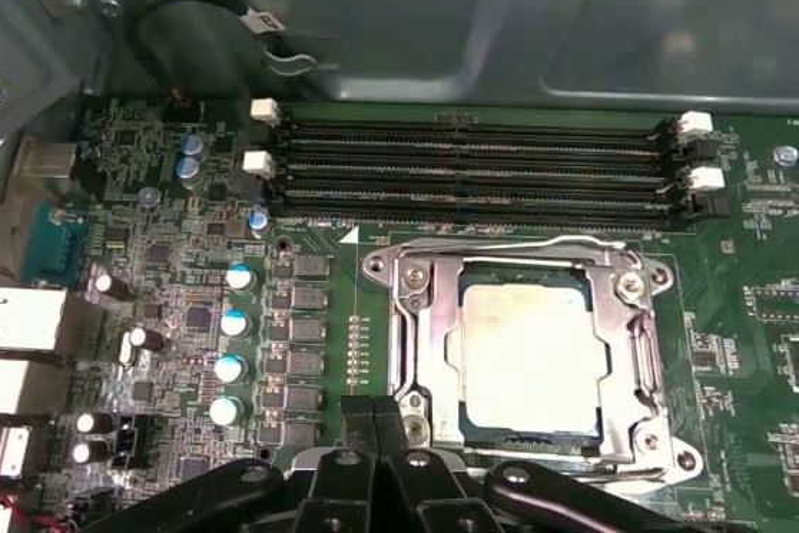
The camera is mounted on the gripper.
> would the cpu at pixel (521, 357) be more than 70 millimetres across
No.
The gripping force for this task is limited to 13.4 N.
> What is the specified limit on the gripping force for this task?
The gripping force is limited to 13.4 N.
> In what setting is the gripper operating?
The gripper is positioned over a green circuit board mounted inside a grey metal enclosure.
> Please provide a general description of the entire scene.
A black two-fingered gripper extends over a green computer motherboard from the bottom of the view. A processor sits in a metal socket frame, with a row of long black memory slots beyond it. Capacitors and metal connector housings occupy the left side of the board.
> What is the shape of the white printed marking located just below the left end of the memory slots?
The white printed marking is triangular.
